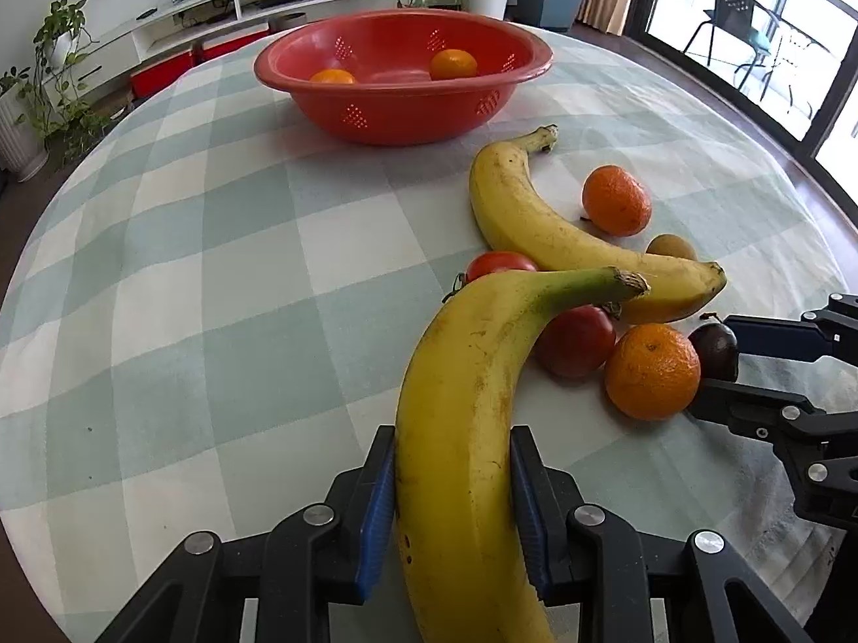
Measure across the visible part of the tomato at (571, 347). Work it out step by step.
Physical span ≈ 3.0 cm
Opposite edges: (549, 370), (606, 313)
Span in pixels = √((606 - 549)² + (370 - 313)²) = 81 px
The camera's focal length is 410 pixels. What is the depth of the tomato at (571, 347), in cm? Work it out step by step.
Depth = focal length × physical span / span in pixels = 410 × 3.0 / 81 = 15.2 cm
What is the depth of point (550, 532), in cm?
7.5
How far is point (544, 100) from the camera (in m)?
0.28
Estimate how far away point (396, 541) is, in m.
0.12
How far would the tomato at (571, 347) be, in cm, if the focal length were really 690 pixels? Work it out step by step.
Depth = focal length × physical span / span in pixels = 690 × 3.0 / 81 = 25.6 cm
